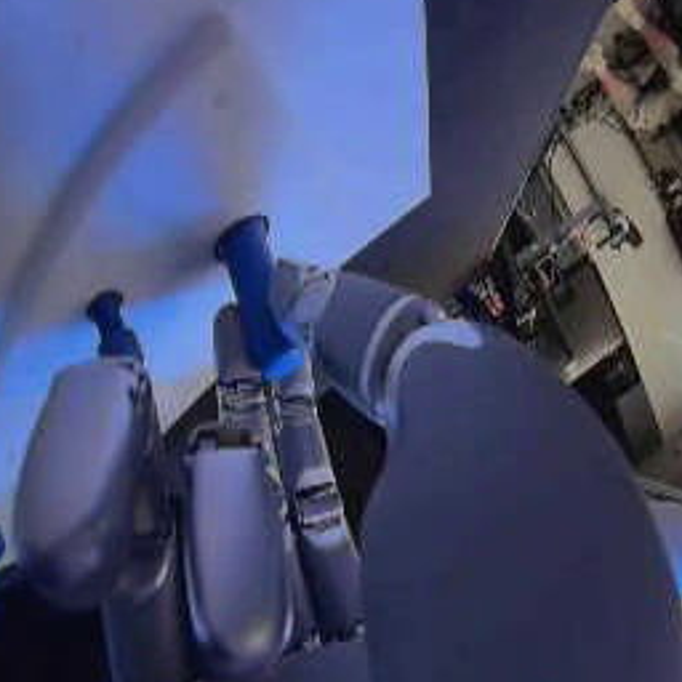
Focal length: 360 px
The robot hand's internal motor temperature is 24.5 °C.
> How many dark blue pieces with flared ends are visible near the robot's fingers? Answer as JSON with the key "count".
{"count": 2}
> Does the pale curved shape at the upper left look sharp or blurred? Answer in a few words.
It looks blurred
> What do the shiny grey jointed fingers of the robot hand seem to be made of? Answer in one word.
Metal
> So which is further, the spot at pixel x=414, y=131 or the blue peg near x=249, y=294?
spot at pixel x=414, y=131
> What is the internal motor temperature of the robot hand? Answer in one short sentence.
The robot hand's internal motor temperature is 24.5 °C.
